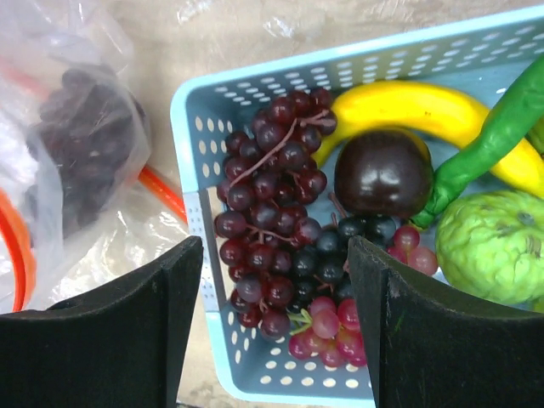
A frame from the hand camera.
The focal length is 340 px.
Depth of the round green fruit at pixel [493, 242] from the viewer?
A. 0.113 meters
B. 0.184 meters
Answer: B
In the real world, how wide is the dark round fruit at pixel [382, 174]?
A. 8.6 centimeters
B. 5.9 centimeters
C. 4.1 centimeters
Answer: B
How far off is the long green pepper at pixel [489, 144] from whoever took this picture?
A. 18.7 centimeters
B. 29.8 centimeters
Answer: A
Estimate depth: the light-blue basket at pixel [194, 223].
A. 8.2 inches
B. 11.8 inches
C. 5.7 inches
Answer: A
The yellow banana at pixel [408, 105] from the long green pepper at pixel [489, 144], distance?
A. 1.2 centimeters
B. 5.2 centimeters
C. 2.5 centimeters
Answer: B
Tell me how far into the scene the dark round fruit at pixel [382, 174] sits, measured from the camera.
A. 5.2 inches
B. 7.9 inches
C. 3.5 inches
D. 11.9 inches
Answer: B
